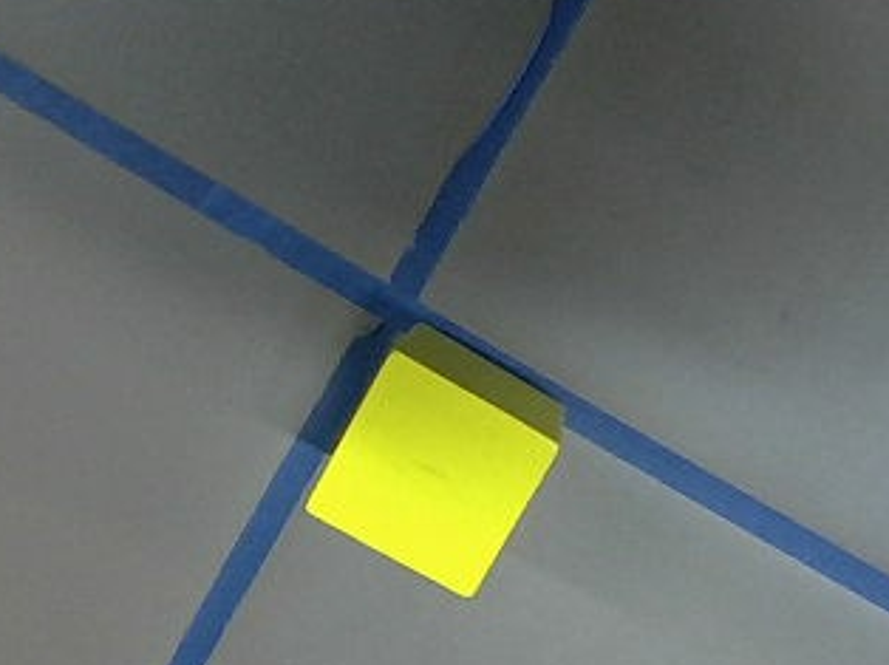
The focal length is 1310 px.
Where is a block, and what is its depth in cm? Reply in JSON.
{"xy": [445, 451], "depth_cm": 33.4}
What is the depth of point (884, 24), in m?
0.366
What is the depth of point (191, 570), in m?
0.395
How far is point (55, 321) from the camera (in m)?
0.380
